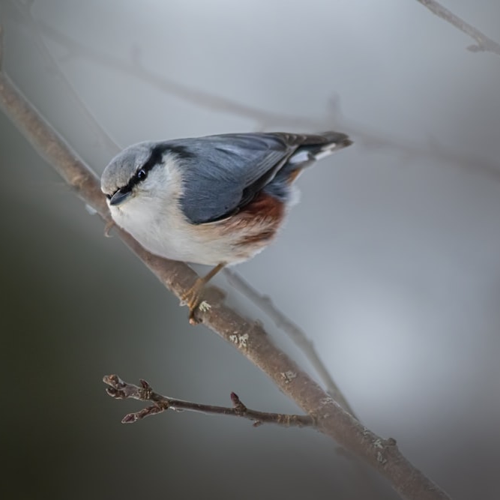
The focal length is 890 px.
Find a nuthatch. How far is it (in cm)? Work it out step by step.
Location: (211, 195)
Opposite edges: (114, 220), (350, 143)
Apparent span = √((350 - 114)² + (220 - 143)²) = 248 px
True span ≈ 13.1 cm
Distance = focal length × true span / apparent span = 890 × 13.1 / 248 = 47.0 cm
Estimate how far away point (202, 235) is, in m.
0.461
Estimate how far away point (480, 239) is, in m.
0.567
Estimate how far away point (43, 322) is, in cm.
55.1
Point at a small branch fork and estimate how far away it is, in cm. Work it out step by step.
Location: (190, 406)
Opposite edges: (106, 391), (314, 424)
Apparent span = √((314 - 106)² + (424 - 391)²) = 211 px
True span ≈ 8.8 cm
Distance = focal length × true span / apparent span = 890 × 8.8 / 211 = 37.1 cm
